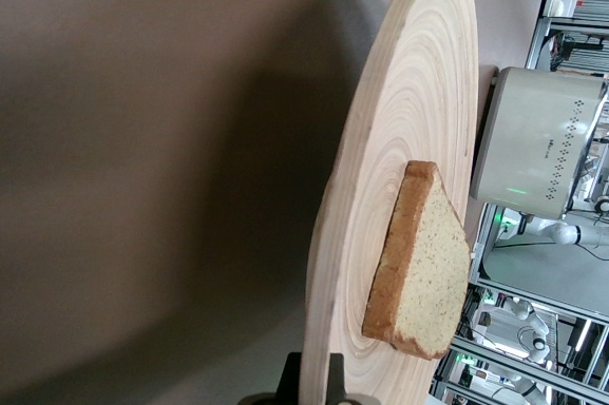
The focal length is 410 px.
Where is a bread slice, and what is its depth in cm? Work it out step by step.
Pixel: (418, 289)
Endpoints: (401, 350), (446, 194)
Span in the image = sqrt((446 - 401)**2 + (350 - 194)**2) = 162 px
Actual span ~ 9.4 cm
Depth = focal length * actual span / span in the image = 410 * 9.4 / 162 = 23.8 cm
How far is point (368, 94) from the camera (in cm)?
11.6
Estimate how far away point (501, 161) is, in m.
0.718
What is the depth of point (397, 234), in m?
0.214
